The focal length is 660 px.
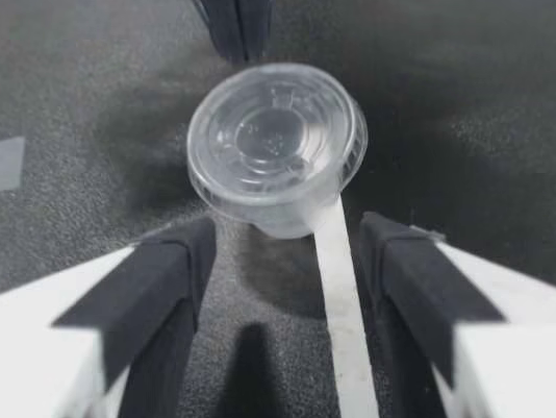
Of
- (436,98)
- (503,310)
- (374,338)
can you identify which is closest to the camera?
(503,310)

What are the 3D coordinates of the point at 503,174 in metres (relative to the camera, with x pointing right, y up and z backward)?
(0.063, 0.010, -0.185)

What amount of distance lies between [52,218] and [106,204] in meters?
0.018

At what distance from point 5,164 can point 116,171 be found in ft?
0.133

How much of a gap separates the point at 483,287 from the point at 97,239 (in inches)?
5.52

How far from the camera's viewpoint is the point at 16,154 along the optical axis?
22.0 cm

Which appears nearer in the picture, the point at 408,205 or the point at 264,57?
the point at 408,205

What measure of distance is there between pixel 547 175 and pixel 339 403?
3.34 inches

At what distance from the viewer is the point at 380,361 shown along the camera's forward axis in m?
0.163

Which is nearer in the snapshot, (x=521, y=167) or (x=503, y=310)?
(x=503, y=310)

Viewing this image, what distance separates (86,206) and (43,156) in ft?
0.092

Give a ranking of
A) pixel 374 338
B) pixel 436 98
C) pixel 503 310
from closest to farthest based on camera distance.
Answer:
pixel 503 310, pixel 374 338, pixel 436 98

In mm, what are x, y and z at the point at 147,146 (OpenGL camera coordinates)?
(-41, 20, -211)

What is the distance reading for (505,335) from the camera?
6.7cm

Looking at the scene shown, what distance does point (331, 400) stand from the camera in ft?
0.527

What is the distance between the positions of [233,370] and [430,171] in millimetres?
78

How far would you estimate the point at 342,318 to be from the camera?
171 millimetres

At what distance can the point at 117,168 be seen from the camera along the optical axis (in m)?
0.209

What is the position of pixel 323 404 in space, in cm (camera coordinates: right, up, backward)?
(1.1, -4.8, -16.0)

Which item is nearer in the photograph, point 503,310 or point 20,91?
point 503,310

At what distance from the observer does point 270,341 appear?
0.171 meters

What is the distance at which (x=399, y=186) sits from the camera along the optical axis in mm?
189

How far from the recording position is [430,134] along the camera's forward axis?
0.644 feet
